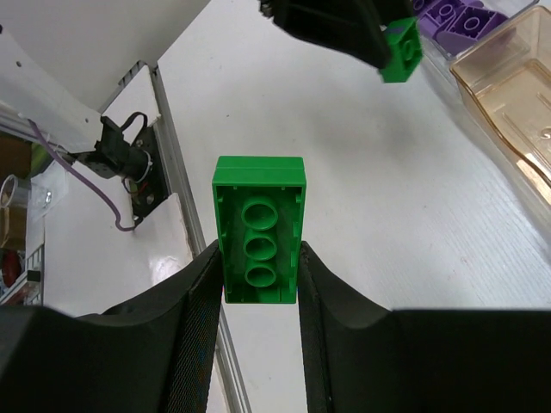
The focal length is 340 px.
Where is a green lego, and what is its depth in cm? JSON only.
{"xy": [259, 191], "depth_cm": 11.9}
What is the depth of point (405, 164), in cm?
37.7
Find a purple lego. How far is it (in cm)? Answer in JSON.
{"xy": [475, 21], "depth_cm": 33.1}
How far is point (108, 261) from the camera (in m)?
0.673
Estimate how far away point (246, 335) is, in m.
0.440
